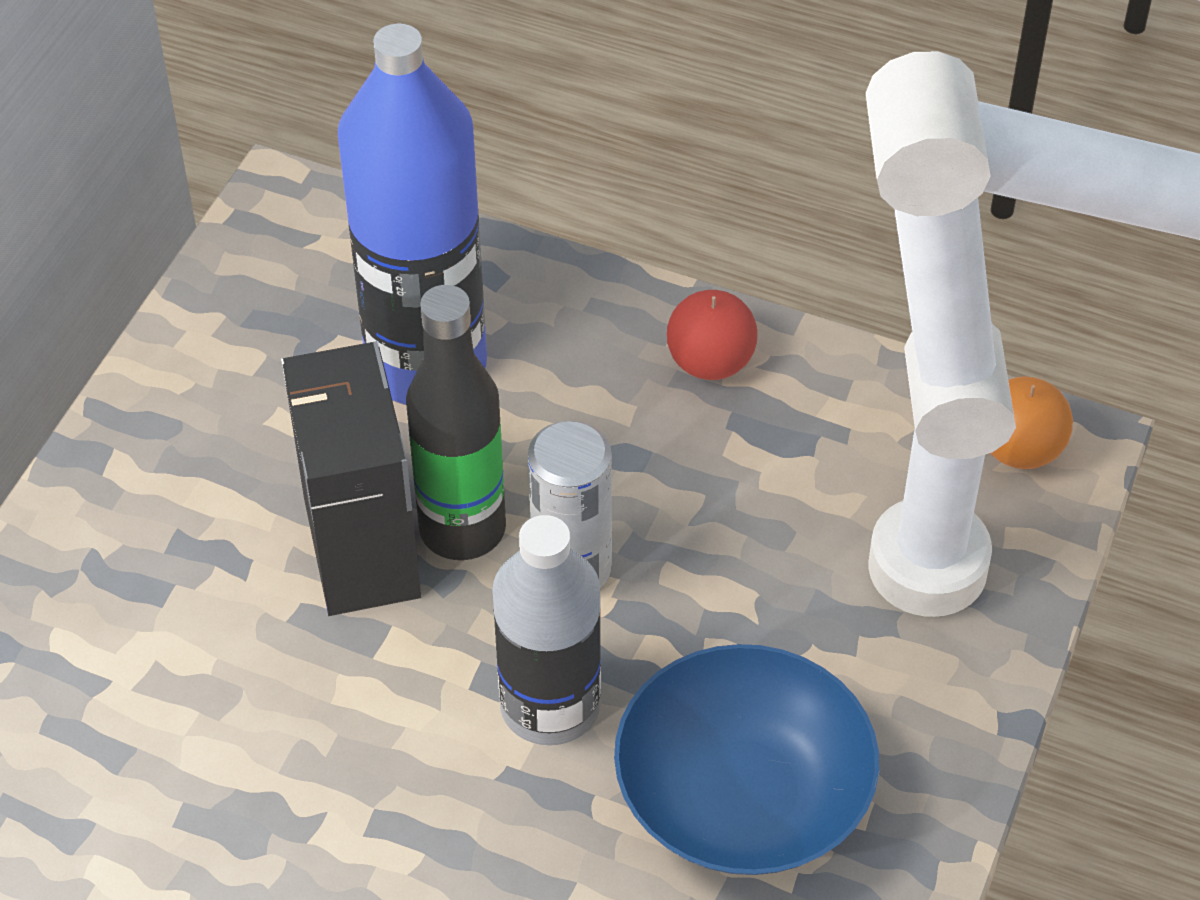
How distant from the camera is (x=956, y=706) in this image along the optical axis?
5.342ft

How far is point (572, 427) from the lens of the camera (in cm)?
160.0

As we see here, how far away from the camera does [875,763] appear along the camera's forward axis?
5.092ft

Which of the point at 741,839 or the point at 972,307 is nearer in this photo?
the point at 972,307

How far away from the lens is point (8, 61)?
5.611ft

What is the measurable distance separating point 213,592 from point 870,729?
452 millimetres

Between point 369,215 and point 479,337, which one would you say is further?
point 479,337

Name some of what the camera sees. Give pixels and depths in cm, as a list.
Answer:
- bottle (548, 636): 151.1 cm

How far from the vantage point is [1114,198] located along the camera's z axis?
4.534ft

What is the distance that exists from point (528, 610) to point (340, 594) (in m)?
0.198

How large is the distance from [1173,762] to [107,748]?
1306 mm

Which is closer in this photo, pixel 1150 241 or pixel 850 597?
pixel 850 597

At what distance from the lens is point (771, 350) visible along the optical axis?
1.814 meters

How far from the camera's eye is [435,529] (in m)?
1.680

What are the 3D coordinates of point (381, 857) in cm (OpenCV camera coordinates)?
(-13.6, 25.4, 156.2)

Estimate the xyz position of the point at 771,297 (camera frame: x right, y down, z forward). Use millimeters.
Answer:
(201, -179, 2934)

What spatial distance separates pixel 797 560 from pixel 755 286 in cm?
127.4

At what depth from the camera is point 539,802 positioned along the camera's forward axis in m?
1.586
